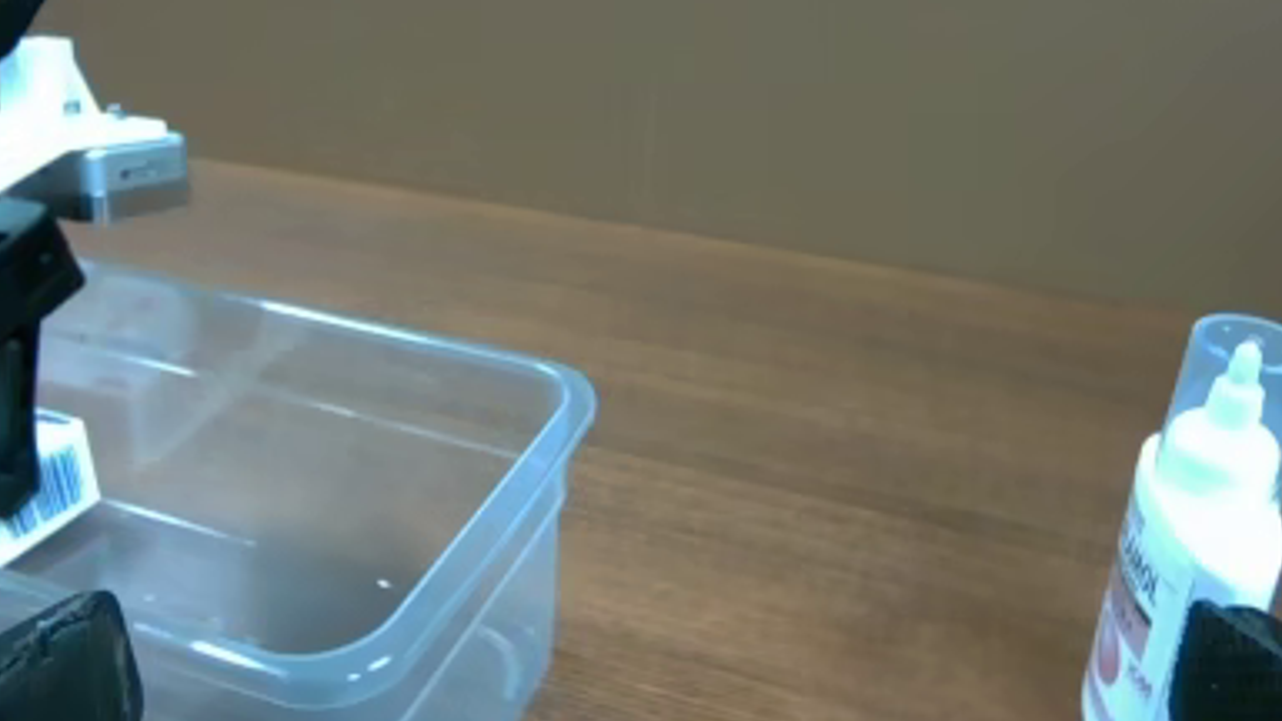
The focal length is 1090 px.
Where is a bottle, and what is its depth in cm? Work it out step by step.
Location: (1203, 542)
Endpoints: (1120, 546), (1276, 584)
Size in pixels = √((1276 - 1120)² + (584 - 546)²) = 161 px
Actual size ≈ 4.0 cm
Distance = focal length × actual size / size in pixels = 1090 × 4.0 / 161 = 27.1 cm
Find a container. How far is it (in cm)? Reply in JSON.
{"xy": [318, 529], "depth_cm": 37.2}
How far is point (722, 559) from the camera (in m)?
0.394
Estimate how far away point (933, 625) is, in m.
0.367
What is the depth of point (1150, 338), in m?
0.565
